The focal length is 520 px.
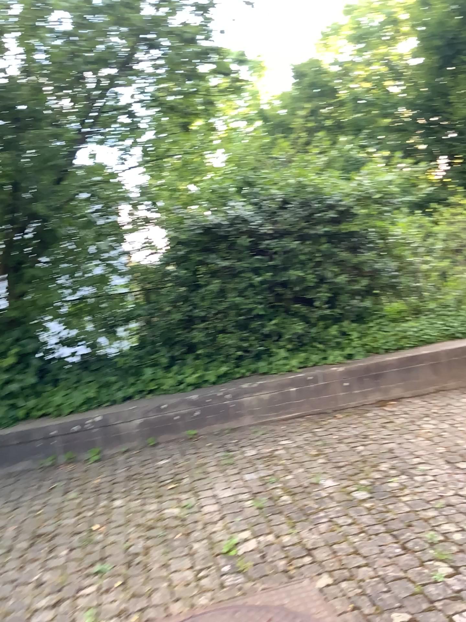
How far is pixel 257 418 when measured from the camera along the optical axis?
175 inches

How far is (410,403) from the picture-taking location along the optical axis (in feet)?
14.3

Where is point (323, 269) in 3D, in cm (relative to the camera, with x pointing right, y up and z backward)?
(85, 32, -485)

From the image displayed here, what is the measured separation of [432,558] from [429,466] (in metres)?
0.99

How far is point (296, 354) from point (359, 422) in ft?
3.30

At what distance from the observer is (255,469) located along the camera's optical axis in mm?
3477

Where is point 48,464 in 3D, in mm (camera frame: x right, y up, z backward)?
(-1422, -1239, -4004)

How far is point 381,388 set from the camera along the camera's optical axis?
466cm

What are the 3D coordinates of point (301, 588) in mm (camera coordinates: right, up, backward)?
(285, -1169, -2129)

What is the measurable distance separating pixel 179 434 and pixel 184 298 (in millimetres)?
1200

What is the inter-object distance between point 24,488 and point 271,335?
2.41 m

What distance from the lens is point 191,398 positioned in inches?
176

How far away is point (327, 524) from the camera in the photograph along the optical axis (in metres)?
2.59

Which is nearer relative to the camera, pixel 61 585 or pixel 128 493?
pixel 61 585

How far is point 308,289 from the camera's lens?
484cm

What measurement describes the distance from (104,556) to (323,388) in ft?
8.48

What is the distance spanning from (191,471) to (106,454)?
899mm

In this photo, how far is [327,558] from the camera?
2.30 metres

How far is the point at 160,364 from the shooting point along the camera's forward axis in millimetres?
4766
